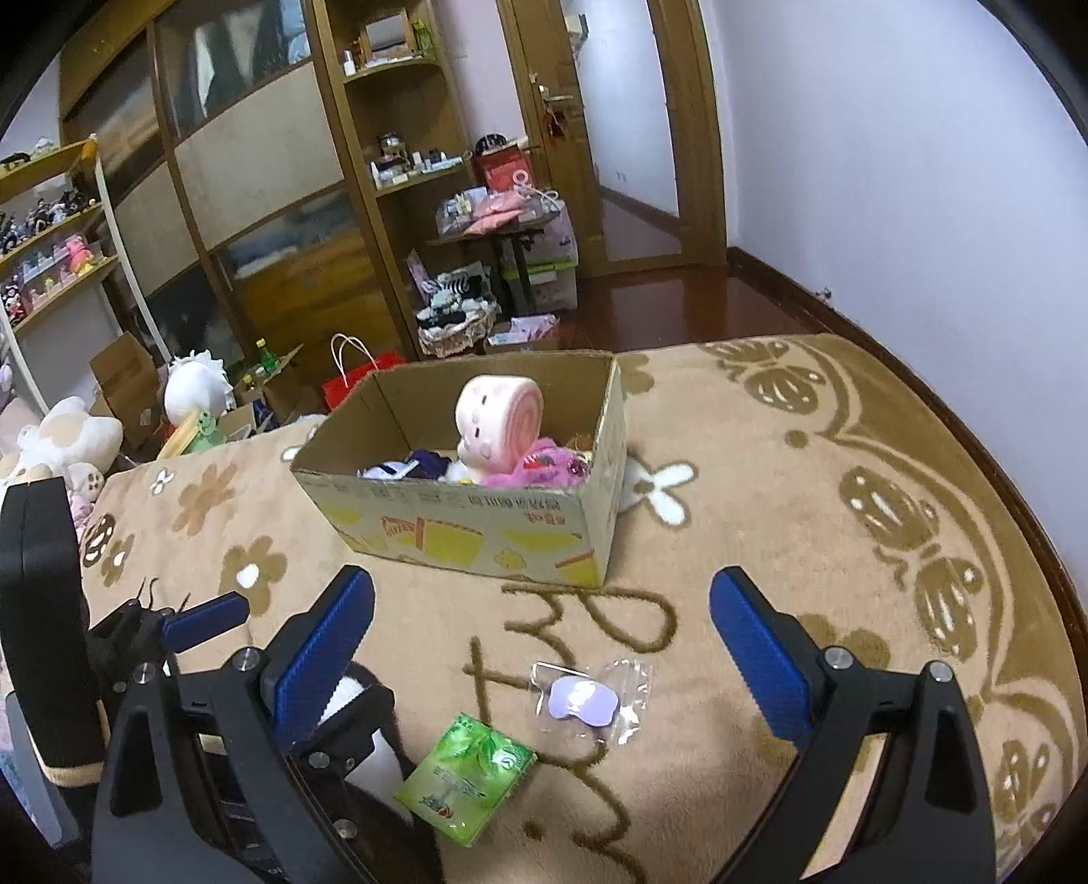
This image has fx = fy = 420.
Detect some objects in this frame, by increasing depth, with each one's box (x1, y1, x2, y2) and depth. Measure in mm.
green packet: [395, 714, 537, 846], 184 mm
purple item in plastic bag: [548, 676, 619, 728], 221 mm
pink plush toy: [480, 438, 589, 489], 253 mm
cardboard box: [292, 352, 626, 588], 257 mm
pink plush roll: [455, 375, 543, 474], 304 mm
white plush toy: [164, 351, 234, 427], 860 mm
red paper bag: [322, 333, 405, 411], 972 mm
brown cardboard box: [235, 345, 327, 424], 1141 mm

